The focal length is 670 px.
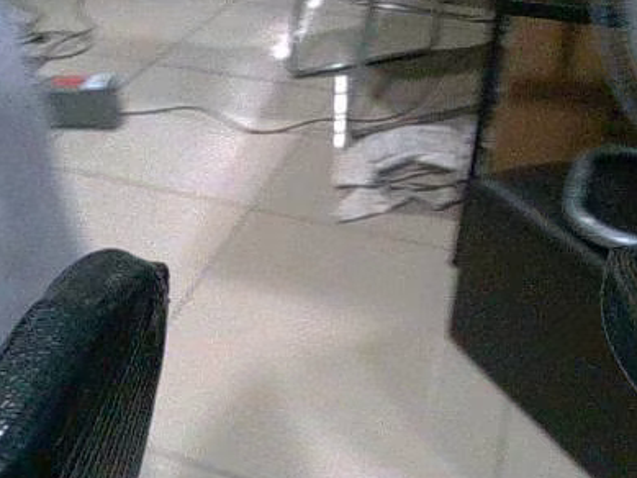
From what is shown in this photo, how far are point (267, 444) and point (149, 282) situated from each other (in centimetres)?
87.2

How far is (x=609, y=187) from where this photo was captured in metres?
0.811

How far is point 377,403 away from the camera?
96.6cm

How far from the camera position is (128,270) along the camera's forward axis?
0.298 ft

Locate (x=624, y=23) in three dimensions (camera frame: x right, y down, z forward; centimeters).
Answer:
(31.7, -22.3, 67.6)

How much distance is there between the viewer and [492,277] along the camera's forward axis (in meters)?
0.898

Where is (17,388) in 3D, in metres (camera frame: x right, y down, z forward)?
(-0.028, 0.014, 0.064)

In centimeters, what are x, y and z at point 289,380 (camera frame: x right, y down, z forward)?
(-4.4, 20.9, 100.1)

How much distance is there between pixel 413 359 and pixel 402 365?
0.071ft

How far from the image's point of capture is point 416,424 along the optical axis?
3.069ft

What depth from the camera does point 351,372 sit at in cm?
100.8

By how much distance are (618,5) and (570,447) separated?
1.820 feet

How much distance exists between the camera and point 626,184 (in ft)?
2.682

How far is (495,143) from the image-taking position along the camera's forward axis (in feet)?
3.965

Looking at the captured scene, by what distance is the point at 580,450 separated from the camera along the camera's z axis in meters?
0.864

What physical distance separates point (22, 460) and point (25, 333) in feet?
0.051

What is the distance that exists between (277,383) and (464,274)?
0.317 metres
